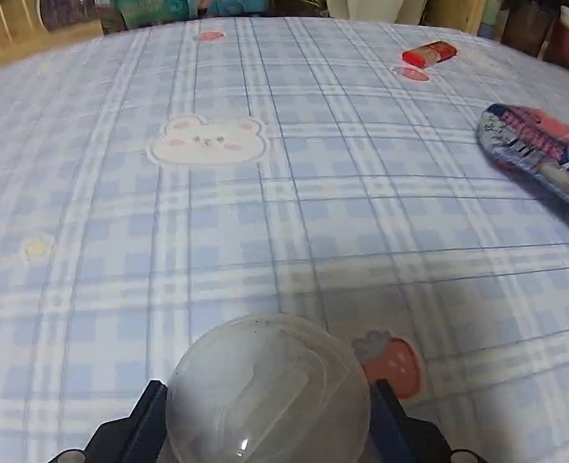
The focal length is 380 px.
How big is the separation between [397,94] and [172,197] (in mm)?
183

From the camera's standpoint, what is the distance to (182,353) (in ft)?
0.428

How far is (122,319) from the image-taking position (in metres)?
0.138

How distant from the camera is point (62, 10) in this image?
0.441 meters

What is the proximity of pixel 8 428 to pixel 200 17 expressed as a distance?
0.411 meters

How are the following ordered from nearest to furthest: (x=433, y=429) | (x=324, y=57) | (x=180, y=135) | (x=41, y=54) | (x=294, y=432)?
1. (x=433, y=429)
2. (x=294, y=432)
3. (x=180, y=135)
4. (x=324, y=57)
5. (x=41, y=54)

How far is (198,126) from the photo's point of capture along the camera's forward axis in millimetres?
222

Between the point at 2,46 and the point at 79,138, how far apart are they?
1.632ft

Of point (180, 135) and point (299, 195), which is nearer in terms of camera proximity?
point (299, 195)

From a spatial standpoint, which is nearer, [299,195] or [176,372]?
[176,372]

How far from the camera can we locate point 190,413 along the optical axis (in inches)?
4.36

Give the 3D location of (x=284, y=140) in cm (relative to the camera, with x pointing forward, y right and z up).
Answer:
(21.4, 0.0, 5.2)

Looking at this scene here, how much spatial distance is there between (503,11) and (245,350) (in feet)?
2.092

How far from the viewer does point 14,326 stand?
0.430 feet

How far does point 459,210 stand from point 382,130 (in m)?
0.072

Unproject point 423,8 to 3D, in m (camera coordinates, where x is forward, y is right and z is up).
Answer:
(0.419, 0.185, 0.302)

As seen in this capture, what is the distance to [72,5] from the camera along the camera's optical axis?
1.443 ft

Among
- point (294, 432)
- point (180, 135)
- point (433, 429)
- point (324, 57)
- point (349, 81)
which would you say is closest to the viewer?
point (433, 429)

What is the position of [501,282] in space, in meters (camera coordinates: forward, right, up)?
(0.160, 0.104, -0.021)

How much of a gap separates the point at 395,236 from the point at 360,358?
0.064 metres

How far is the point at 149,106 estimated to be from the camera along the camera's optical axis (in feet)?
0.781

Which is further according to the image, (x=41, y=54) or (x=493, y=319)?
(x=41, y=54)

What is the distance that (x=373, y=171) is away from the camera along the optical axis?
0.202m
